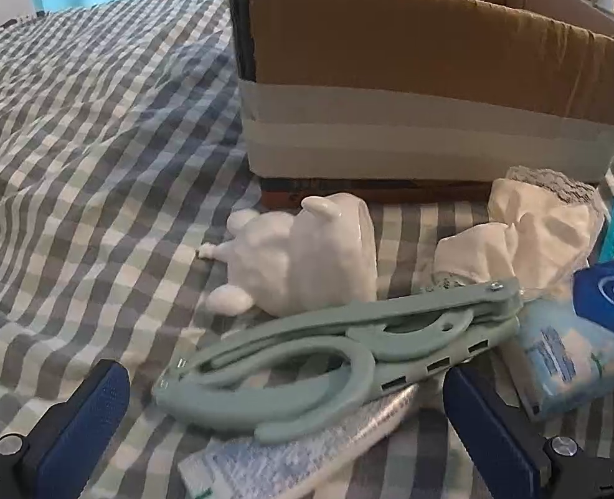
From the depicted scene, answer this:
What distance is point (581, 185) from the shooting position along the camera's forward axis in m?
0.134

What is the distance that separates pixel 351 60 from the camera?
0.127 m

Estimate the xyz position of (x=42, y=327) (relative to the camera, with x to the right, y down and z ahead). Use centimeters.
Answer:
(-11.3, 3.4, 13.4)

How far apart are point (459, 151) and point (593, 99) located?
0.077m

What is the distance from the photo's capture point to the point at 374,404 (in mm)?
103

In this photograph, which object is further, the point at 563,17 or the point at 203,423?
the point at 563,17

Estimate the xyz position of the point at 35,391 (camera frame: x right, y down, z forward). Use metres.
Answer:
(-0.102, 0.054, 0.111)

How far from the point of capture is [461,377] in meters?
0.095

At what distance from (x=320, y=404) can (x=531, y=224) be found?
3.68 inches

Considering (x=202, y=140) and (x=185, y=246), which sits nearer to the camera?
(x=185, y=246)

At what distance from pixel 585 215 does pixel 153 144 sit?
214mm

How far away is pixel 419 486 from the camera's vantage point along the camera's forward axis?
0.091 metres

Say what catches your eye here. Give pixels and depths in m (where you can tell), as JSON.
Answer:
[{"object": "pale green folded hanger", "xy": [331, 352]}, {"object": "blue tissue pack", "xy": [604, 334], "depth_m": 0.102}, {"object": "crumpled white cloth", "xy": [517, 234], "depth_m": 0.118}, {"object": "white figurine", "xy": [299, 265], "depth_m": 0.136}, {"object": "toothpaste tube", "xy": [281, 463], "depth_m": 0.094}, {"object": "cardboard box", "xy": [431, 77], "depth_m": 0.132}]

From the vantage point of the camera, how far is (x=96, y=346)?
0.426ft

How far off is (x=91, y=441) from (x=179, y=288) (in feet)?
0.276

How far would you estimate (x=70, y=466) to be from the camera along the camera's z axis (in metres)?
0.062

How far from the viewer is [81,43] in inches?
14.21
